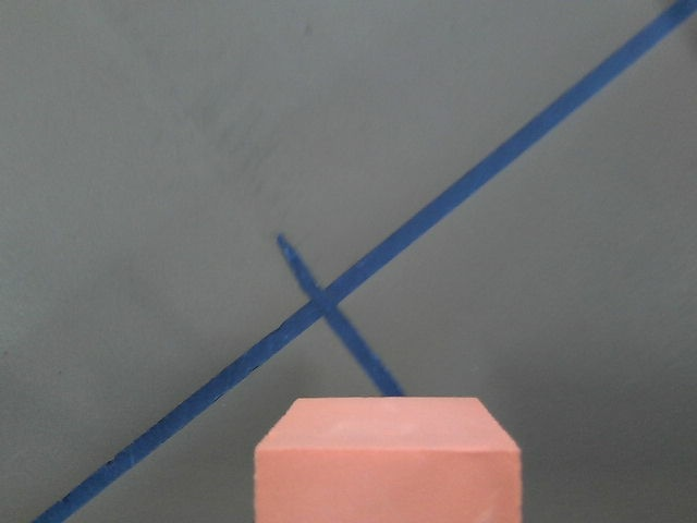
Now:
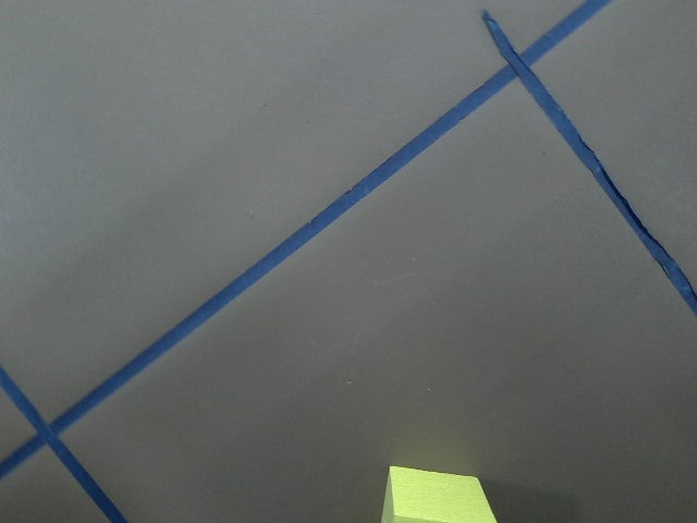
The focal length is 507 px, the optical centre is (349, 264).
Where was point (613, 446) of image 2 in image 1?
out of view
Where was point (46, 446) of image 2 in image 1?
out of view
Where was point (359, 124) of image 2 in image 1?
[123, 377]
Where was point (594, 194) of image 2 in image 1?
hidden
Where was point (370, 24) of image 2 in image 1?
[136, 252]
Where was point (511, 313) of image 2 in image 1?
out of view
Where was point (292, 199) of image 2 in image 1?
[38, 472]
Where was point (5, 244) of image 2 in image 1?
out of view
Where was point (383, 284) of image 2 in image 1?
out of view
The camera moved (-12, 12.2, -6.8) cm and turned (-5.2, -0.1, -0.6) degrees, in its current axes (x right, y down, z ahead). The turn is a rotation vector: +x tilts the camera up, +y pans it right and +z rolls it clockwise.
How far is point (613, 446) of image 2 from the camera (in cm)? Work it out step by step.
Same point in image 1: out of view, so can't triangulate
Depth by eye ~ 33.4 cm
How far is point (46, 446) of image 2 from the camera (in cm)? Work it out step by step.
Same point in image 1: out of view, so can't triangulate
Depth by eye ~ 34.8 cm
